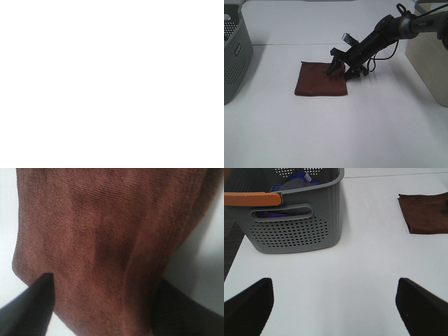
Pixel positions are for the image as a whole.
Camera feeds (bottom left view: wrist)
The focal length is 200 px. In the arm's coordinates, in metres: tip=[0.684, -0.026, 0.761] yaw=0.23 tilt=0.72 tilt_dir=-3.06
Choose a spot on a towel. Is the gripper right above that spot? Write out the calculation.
Towel: at (102, 218)
Going straight down, the gripper lands at: (107, 280)
Gap right in the image ≈ -0.005 m
Gap up in the image ≈ 0.040 m
Image right, in the arm's axes = (cos(yaw), sin(yaw)) = (cos(0.23), sin(0.23)) = (0.974, 0.228)
Image up, in the arm's axes = (-sin(yaw), cos(yaw)) = (-0.228, 0.974)
Move = gap right × image right + gap up × image up = -0.005 × (0.974, 0.228) + 0.040 × (-0.228, 0.974) = (-0.014, 0.038) m
New position = tip + move = (0.684, -0.026) + (-0.014, 0.038) = (0.670, 0.012) m
Distance to move = √((-0.014)² + 0.038²) = 0.040 m
Lined up (within 0.02 m)? 0.040 ≥ 0.02, so no
